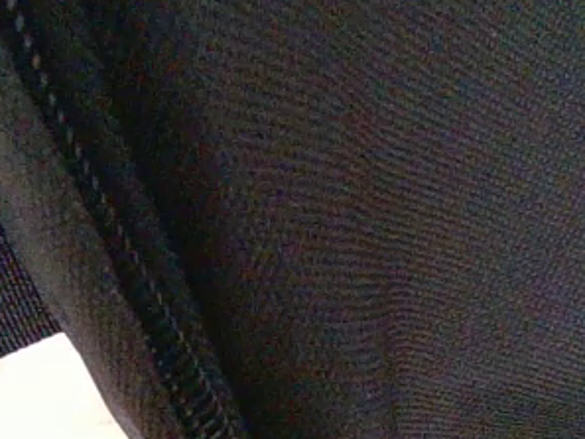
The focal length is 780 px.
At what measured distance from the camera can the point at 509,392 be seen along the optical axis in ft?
0.62

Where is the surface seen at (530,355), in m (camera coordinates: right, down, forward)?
(0.056, 0.033, 0.189)

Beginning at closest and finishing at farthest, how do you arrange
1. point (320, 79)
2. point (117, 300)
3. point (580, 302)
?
point (117, 300)
point (320, 79)
point (580, 302)

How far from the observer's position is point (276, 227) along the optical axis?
0.490 ft

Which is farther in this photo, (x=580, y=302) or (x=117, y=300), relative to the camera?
(x=580, y=302)

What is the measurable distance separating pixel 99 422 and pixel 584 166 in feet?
0.41

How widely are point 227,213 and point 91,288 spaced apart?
60 millimetres

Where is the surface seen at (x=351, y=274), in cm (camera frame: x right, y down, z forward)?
(1.2, 1.1, 16.1)

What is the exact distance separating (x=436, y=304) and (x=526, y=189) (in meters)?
0.03

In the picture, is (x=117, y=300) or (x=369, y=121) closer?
(x=117, y=300)

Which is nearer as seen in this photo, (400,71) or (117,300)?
(117,300)

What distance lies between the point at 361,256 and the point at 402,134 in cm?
2.7

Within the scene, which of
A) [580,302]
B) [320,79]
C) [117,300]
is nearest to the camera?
[117,300]

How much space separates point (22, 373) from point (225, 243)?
0.181 feet

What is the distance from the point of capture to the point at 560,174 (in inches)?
7.26

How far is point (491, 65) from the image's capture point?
0.17 m

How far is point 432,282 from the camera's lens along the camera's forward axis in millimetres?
176

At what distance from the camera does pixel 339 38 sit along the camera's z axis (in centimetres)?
15.7

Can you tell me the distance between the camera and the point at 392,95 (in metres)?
0.17

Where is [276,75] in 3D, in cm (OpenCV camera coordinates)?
(-0.3, -2.7, 15.0)

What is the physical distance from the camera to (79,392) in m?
0.17

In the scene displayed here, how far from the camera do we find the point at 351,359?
0.525ft
